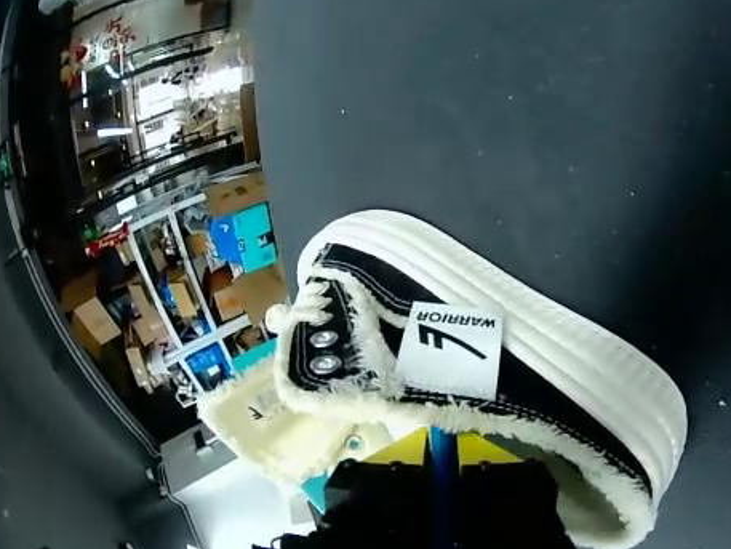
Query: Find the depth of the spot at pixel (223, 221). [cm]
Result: Approx. 142.3 cm.
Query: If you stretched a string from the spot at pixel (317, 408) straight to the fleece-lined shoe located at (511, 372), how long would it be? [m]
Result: Approx. 0.060 m.
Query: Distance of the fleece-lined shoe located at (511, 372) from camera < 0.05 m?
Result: No.
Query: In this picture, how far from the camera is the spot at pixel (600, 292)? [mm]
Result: Approx. 99 mm.
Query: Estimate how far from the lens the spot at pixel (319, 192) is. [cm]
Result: Approx. 29.5 cm.
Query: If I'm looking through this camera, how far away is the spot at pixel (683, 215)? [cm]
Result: Approx. 6.4 cm.
